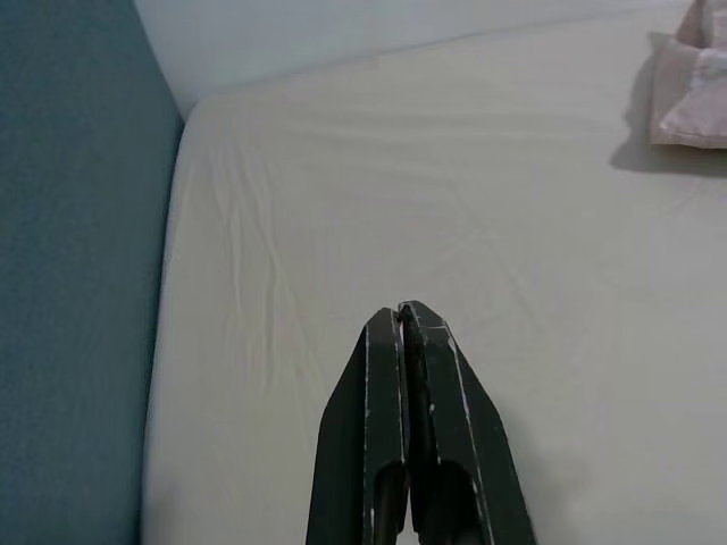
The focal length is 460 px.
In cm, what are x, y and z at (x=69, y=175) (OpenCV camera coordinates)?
(-25.0, -8.2, 38.7)

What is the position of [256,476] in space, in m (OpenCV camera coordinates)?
(-0.087, 0.159, 0.360)

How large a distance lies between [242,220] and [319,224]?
97 millimetres

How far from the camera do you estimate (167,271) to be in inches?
20.17

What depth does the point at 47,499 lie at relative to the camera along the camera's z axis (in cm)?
28.6

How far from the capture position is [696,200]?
480 mm

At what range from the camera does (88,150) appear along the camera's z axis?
1.407ft

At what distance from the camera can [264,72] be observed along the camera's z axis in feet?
2.657

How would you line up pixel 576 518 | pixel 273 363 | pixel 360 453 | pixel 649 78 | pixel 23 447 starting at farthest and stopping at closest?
pixel 649 78 → pixel 273 363 → pixel 576 518 → pixel 23 447 → pixel 360 453

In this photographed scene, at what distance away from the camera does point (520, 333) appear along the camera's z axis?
0.409 meters

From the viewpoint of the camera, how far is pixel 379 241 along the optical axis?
0.504 m

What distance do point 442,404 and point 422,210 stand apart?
0.466m

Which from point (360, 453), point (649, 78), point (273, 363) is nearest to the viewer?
point (360, 453)

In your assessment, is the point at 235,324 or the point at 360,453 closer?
the point at 360,453

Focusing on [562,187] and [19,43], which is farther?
[562,187]

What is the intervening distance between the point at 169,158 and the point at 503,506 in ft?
2.366

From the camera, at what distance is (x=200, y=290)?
48.8 centimetres

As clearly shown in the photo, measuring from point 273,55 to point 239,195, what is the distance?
1.156 feet

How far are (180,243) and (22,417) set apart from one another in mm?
287

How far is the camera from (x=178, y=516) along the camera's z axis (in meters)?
0.344

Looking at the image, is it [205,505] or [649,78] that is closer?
[205,505]

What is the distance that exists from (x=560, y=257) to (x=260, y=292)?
0.304 metres

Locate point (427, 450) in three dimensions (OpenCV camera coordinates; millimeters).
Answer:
(9, 27, 69)
